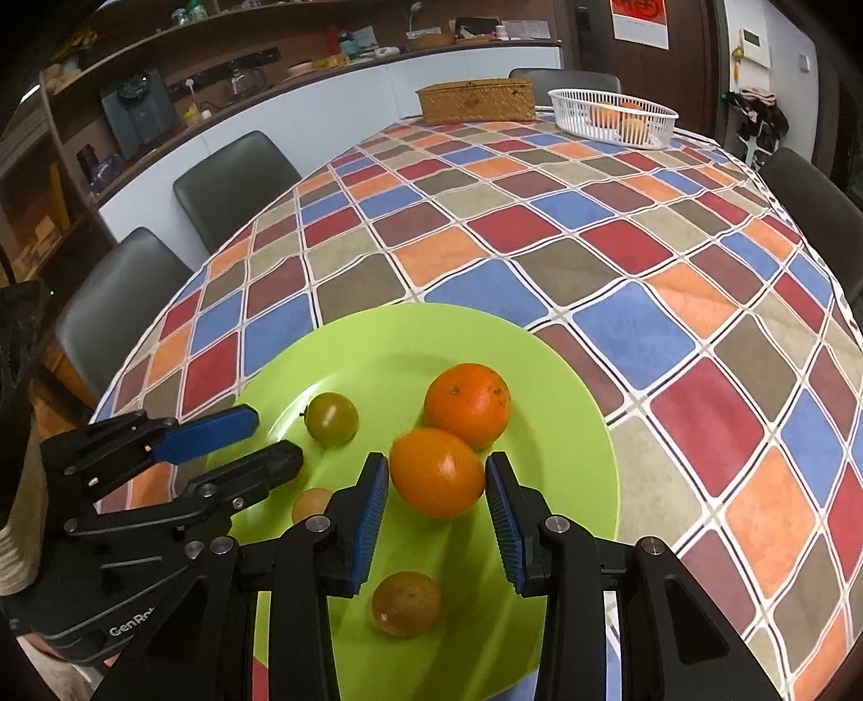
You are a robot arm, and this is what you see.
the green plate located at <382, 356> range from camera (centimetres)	19.5
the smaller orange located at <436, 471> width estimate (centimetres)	3.0
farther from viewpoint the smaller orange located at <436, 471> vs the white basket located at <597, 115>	white basket
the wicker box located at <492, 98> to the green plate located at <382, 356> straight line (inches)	26.4
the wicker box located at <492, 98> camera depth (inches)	20.4
